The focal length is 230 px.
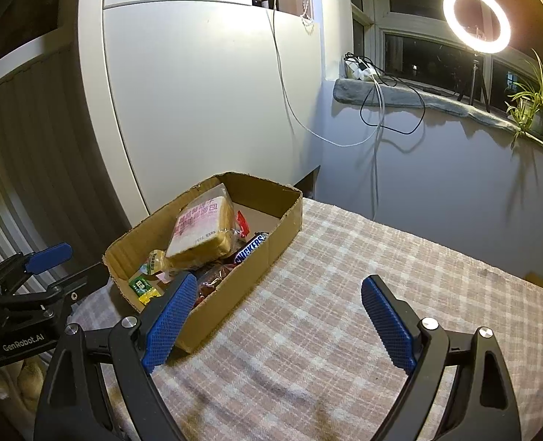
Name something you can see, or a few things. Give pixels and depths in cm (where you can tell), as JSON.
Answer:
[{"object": "plant", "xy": [533, 99]}, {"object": "white cabinet", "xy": [202, 92], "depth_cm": 33.6}, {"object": "checked tablecloth", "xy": [349, 275], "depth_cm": 27.2}, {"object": "ring light", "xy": [477, 17]}]

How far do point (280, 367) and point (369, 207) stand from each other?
0.702 m

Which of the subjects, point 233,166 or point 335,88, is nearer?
point 233,166

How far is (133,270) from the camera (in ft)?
0.922

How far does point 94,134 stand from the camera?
21.5cm

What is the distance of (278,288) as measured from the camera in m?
0.269

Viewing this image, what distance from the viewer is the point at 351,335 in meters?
0.209

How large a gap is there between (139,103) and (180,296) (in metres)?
0.302

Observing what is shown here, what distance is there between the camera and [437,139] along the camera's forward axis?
494 millimetres

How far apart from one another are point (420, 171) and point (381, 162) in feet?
0.440

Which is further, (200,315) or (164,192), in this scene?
(164,192)

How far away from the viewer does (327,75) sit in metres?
0.616

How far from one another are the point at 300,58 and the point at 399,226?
2.085 ft

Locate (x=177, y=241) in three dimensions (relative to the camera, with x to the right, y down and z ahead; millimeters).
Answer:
(-114, 26, 260)

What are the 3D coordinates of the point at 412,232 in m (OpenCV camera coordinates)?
(0.495, 0.044, 0.691)

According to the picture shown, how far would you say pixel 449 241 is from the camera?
1.981ft

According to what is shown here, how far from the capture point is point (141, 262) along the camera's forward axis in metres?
0.293

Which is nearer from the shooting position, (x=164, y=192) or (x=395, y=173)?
(x=164, y=192)
